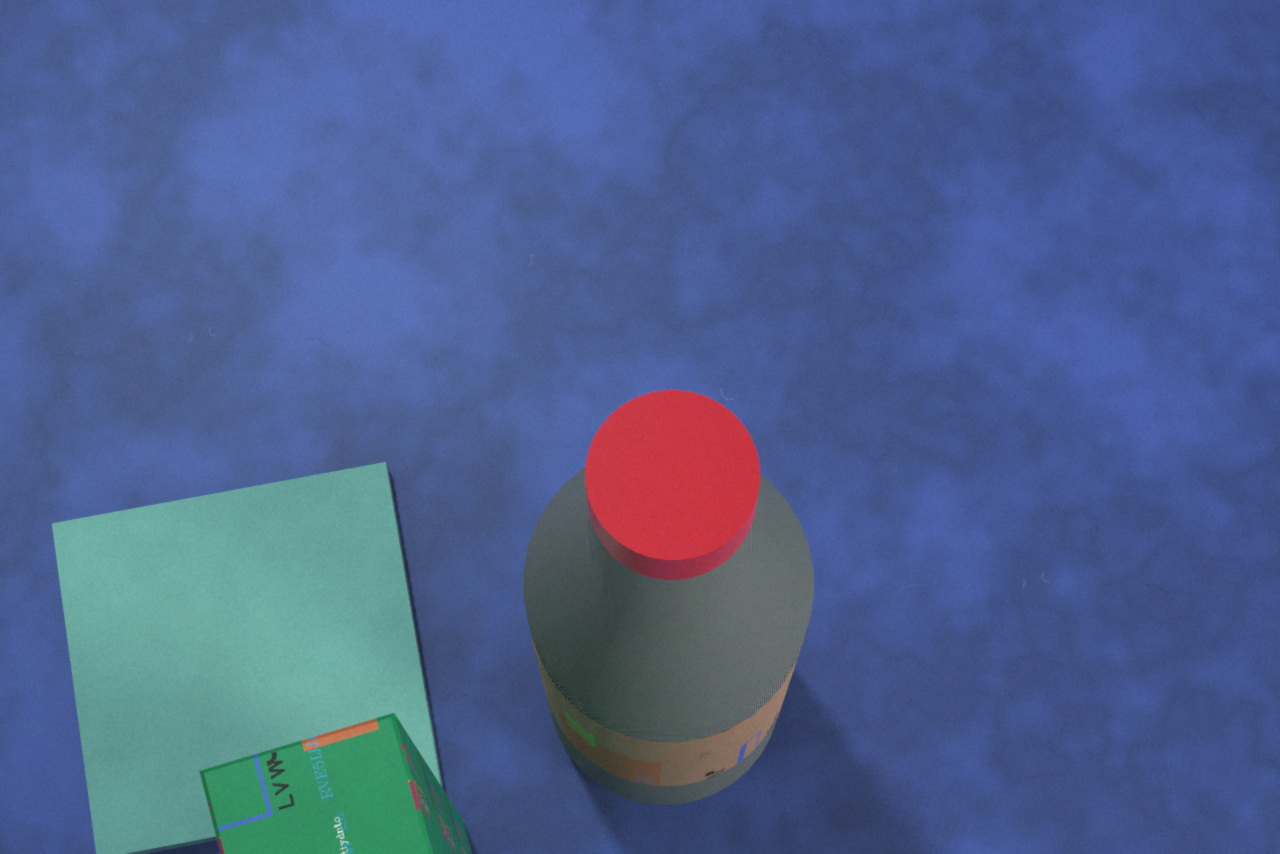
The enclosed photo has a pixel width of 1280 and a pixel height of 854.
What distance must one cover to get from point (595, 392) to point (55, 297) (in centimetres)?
14.8

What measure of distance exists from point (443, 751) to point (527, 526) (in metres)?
0.063

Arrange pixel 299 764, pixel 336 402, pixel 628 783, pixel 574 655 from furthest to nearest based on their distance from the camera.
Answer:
pixel 336 402, pixel 628 783, pixel 574 655, pixel 299 764

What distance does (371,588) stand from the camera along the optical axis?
662mm

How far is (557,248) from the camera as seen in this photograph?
69.4 centimetres

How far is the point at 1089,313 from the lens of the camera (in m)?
0.689

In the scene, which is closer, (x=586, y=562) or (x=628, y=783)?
(x=586, y=562)

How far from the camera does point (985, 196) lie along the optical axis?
69.7cm

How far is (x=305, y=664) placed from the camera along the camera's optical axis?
657 millimetres

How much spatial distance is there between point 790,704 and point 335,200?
18.3 cm

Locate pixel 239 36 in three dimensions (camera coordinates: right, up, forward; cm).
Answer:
(-11.1, 10.8, 71.0)

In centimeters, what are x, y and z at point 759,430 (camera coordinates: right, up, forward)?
(3.2, -0.1, 68.0)

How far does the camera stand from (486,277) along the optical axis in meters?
0.692

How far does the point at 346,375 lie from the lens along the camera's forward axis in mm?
685

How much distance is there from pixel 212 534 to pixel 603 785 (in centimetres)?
12.0

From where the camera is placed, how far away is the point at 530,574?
1.723 ft
